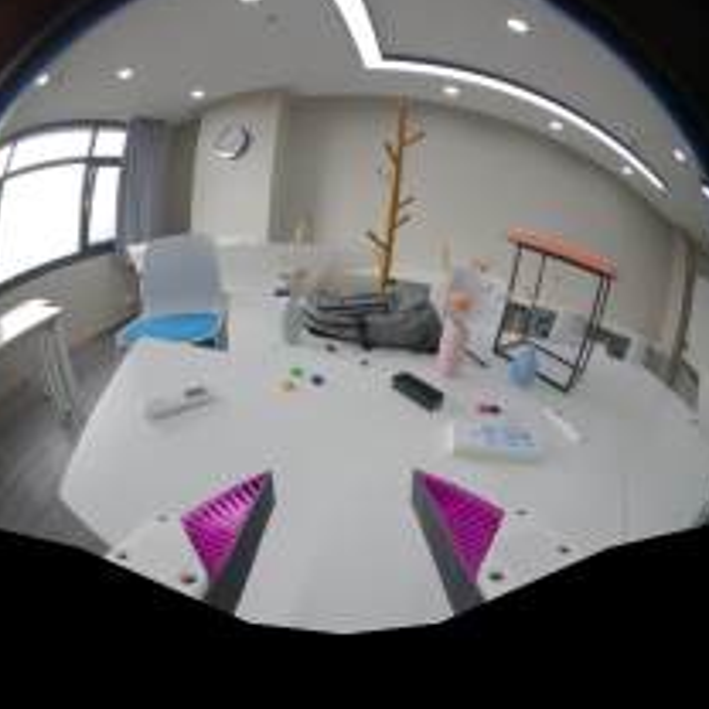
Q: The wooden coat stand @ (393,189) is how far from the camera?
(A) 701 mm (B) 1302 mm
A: B
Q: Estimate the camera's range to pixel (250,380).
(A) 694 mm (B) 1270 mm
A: A
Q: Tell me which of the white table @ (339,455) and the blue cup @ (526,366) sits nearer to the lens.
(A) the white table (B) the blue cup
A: A
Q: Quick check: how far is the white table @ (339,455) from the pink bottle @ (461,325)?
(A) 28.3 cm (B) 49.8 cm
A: B
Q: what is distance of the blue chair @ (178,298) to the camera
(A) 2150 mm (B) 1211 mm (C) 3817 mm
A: B
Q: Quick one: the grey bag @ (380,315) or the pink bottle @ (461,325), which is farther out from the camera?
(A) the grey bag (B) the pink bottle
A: A
